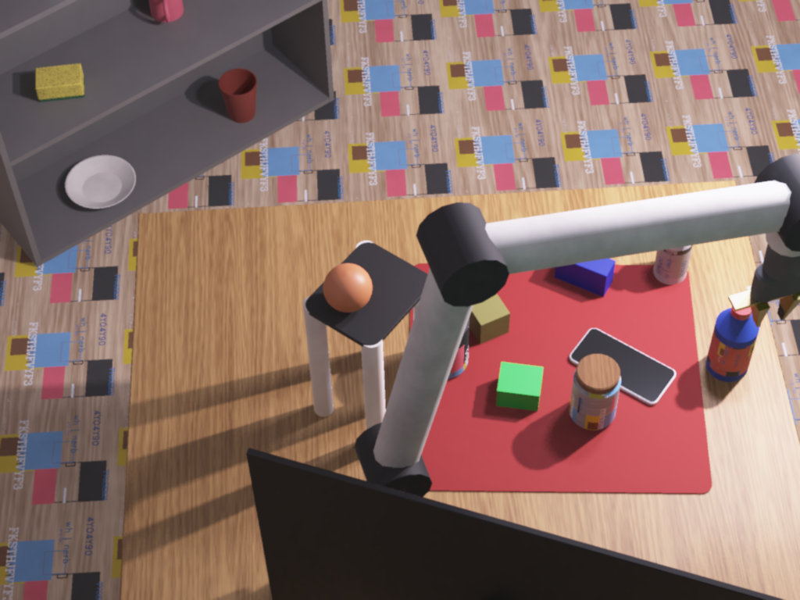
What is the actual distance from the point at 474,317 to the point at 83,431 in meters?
1.075

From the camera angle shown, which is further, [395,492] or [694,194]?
[694,194]

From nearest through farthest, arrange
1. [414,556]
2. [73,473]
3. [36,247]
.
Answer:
[414,556]
[73,473]
[36,247]

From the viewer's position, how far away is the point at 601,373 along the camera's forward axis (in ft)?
7.531

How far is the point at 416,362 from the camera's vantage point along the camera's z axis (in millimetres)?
1916

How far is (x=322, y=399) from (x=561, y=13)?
5.948ft

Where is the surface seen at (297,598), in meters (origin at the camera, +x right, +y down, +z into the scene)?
(-0.134, 0.389, 2.068)

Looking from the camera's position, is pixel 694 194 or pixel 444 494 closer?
pixel 694 194

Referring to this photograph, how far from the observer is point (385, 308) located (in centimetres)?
217.9

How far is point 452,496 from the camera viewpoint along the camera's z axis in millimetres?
2308

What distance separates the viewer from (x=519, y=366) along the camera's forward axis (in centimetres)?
239.0

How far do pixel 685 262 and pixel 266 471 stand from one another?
939 mm

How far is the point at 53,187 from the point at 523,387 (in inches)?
61.67

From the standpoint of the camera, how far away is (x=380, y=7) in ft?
12.783

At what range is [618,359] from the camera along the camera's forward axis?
243.4cm

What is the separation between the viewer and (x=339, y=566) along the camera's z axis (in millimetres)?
1950

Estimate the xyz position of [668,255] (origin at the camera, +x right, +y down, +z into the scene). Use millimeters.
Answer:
(418, -69, 2475)
